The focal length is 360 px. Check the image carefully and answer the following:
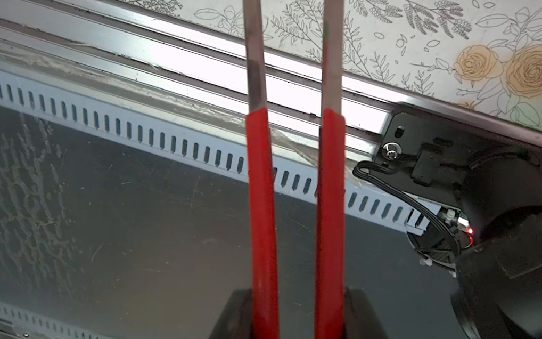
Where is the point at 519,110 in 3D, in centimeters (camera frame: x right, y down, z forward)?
(19.4, -4.3, 26.5)

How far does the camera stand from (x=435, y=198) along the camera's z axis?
12.30 inches

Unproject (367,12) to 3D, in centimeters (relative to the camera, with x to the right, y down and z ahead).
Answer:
(7.1, -10.8, 24.8)

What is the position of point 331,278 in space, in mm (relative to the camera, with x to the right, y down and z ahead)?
(14, 22, 84)

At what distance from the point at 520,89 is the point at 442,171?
0.270 ft

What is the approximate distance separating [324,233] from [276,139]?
0.798ft

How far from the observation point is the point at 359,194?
1.107 ft

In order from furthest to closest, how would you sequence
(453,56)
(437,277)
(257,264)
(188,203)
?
(188,203) > (453,56) > (437,277) > (257,264)

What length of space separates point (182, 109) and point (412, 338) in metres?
0.352

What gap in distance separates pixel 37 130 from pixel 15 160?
0.188 feet

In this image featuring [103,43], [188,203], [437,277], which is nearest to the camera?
[437,277]

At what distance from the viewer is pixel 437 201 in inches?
12.28

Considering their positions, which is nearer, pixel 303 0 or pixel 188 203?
pixel 303 0

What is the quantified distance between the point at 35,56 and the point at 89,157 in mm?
104

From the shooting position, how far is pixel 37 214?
450 mm

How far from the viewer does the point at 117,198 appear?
1.335 ft

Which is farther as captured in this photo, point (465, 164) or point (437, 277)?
point (465, 164)

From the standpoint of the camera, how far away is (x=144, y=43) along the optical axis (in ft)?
0.982

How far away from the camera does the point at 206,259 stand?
17.07 inches

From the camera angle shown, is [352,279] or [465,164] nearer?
[465,164]

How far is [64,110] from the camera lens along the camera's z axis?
35.4 cm

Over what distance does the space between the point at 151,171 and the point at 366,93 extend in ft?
0.742

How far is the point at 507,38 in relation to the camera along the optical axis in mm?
237
